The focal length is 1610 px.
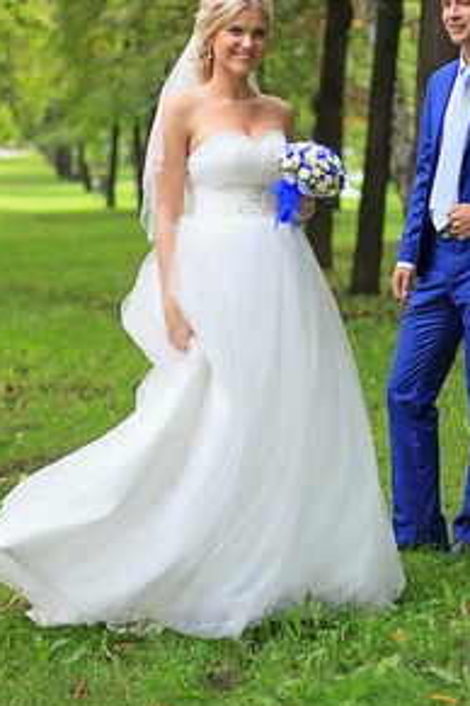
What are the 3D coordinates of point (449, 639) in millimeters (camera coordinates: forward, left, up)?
(5664, -748, -997)

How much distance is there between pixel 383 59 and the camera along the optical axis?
18157 mm

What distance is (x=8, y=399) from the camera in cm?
1190

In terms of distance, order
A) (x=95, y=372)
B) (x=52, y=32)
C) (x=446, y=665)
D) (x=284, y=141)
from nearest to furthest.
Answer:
(x=446, y=665), (x=284, y=141), (x=95, y=372), (x=52, y=32)

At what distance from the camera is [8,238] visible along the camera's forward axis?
35.6m

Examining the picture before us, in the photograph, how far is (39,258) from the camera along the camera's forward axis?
1141 inches

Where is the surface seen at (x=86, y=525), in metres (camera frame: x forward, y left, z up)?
(6.01, 0.56, -0.64)

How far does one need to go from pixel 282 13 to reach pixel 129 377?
10.3 metres

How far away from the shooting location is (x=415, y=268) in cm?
691

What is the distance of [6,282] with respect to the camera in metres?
23.3

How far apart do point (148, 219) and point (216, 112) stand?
2.14 feet

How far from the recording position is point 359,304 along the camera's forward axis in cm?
1732

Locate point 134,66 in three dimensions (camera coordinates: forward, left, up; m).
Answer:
(27.73, 1.74, 4.96)

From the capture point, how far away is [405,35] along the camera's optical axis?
111 feet

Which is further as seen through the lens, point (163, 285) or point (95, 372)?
point (95, 372)

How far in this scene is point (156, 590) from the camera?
19.6 feet

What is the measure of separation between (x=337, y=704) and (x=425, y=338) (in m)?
2.17

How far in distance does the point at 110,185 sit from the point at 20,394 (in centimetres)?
4098

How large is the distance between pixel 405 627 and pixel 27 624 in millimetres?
1455

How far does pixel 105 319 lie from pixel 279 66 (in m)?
9.84

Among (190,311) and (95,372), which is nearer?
(190,311)

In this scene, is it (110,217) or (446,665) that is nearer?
(446,665)

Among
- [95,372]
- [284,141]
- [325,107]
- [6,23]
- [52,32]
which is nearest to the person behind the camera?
[284,141]
